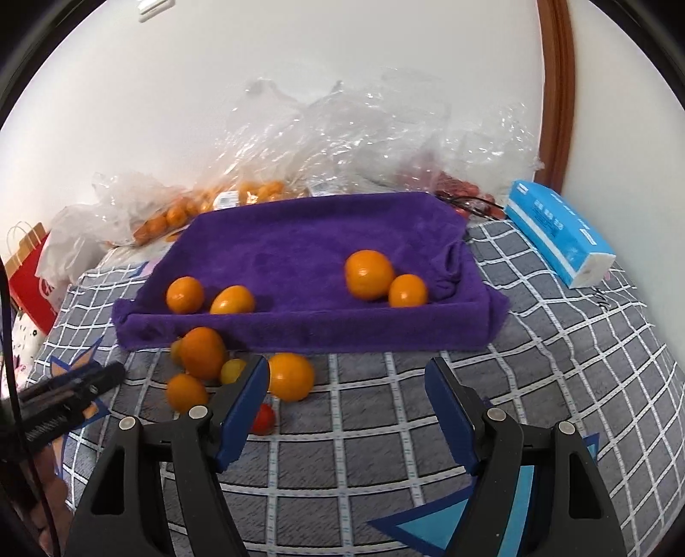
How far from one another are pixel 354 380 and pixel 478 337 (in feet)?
0.323

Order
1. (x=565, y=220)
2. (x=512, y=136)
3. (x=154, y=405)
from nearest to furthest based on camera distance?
(x=154, y=405), (x=565, y=220), (x=512, y=136)

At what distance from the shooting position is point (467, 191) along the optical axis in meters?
0.344

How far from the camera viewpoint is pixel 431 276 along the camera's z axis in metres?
0.246

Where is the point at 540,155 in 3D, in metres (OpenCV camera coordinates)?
(0.426, -0.301, 0.411)

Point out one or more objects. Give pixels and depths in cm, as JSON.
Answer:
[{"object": "purple towel", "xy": [299, 240], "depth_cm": 31.0}, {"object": "checked cloth", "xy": [556, 343], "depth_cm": 17.0}]

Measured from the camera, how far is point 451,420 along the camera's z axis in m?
0.079

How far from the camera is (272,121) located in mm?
339

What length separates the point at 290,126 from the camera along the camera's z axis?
351mm

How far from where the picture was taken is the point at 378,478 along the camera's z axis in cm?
12.7

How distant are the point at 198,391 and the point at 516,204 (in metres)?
0.401

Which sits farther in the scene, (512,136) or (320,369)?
(512,136)

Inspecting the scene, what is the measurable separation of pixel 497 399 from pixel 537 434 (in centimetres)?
10.4

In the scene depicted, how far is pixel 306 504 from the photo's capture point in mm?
115

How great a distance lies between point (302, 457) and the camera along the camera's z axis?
0.139 metres

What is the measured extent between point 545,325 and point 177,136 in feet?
2.074

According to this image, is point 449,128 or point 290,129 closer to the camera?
point 290,129

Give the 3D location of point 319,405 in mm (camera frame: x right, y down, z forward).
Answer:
(-19, 77, 167)
